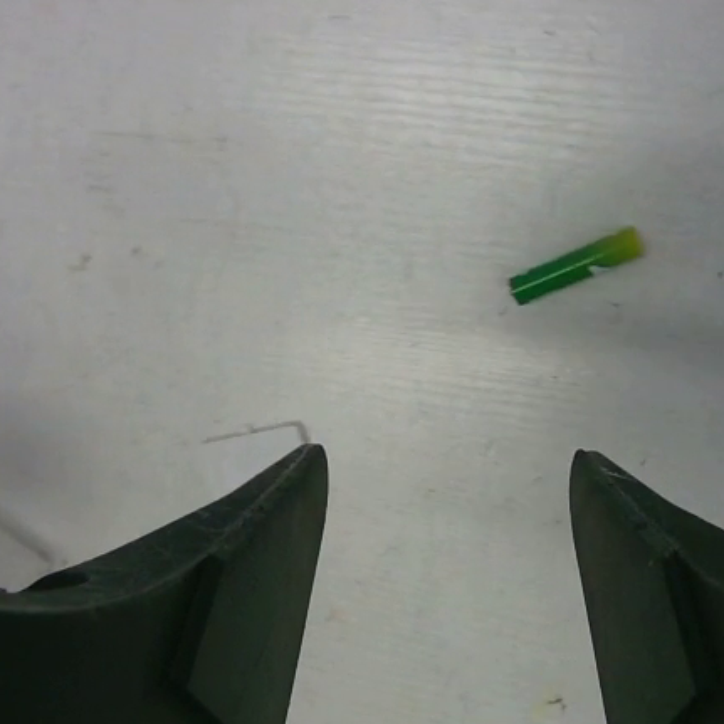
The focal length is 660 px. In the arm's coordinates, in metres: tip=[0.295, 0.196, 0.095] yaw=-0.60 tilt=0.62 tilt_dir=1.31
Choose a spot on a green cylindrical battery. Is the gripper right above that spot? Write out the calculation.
Green cylindrical battery: at (617, 249)
Where the gripper would land: (508, 361)
Error right in the image ≈ 0.034 m
Error up in the image ≈ 0.040 m
Image right, in the arm's axes = (cos(yaw), sin(yaw)) = (cos(-0.60), sin(-0.60)) = (0.825, -0.565)
Image up, in the arm's axes = (-sin(yaw), cos(yaw)) = (0.565, 0.825)
Move = error right × image right + error up × image up = 0.034 × (0.825, -0.565) + 0.040 × (0.565, 0.825) = (0.051, 0.014) m
Goal = tip + move = (0.295, 0.196) + (0.051, 0.014) = (0.346, 0.210) m
Length of the move = √(0.051² + 0.014²) = 0.053 m
Lined up (within 0.02 m)? 0.053 ≥ 0.02, so no
